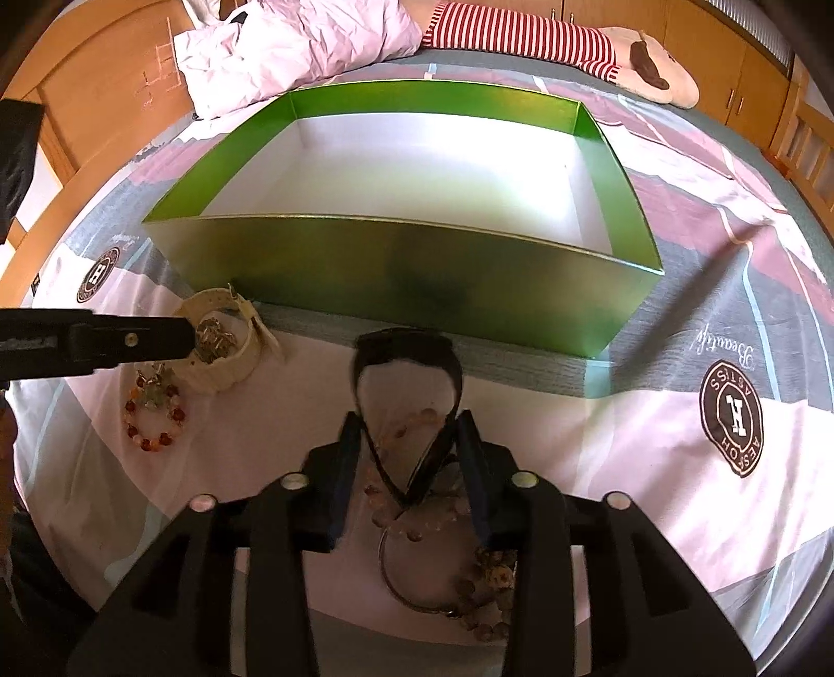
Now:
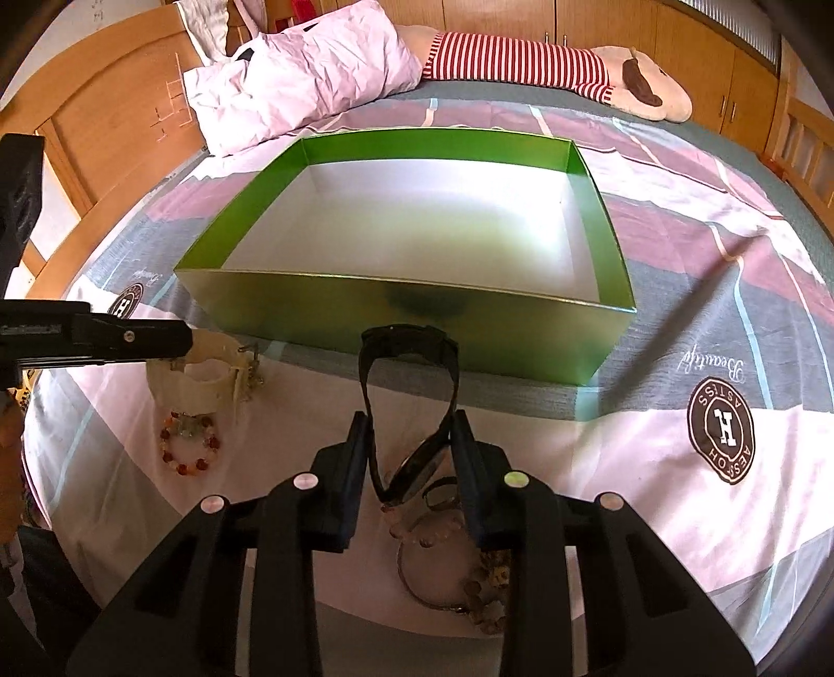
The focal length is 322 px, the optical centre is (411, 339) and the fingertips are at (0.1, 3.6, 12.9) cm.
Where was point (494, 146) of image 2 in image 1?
[500, 103]
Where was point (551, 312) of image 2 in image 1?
[566, 267]
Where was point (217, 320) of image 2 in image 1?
[191, 281]
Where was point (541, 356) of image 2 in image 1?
[549, 323]
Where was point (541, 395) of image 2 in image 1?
[548, 366]
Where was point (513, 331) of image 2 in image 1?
[521, 289]
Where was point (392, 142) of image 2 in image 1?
[387, 94]
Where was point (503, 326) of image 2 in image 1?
[508, 285]
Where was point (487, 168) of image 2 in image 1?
[491, 126]
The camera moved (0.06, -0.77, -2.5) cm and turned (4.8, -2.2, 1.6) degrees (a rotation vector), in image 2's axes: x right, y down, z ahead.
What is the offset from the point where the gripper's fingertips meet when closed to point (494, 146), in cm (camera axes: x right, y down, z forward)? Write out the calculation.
In image 1: (500, 103)
Lens distortion: too large to triangulate
Estimated depth ≈ 24.9 cm
Right of the camera ≈ 7.6 cm
Down from the camera ≈ -17.7 cm
Offset = (right, down, depth) − fingertips = (7.6, -17.7, 24.9) − (0.1, 3.6, 12.9) = (7.5, -21.3, 12.0) cm
Is that point where the fingertips would close? no
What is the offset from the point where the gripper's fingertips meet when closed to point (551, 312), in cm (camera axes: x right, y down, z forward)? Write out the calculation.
In image 1: (566, 267)
Lens distortion: too large to triangulate
Estimated depth ≈ 13.0 cm
Right of the camera ≈ 6.1 cm
Down from the camera ≈ -1.2 cm
Offset = (right, down, depth) − fingertips = (6.1, -1.2, 13.0) − (0.1, 3.6, 12.9) = (6.0, -4.8, 0.1) cm
Is that point where the fingertips would close? no
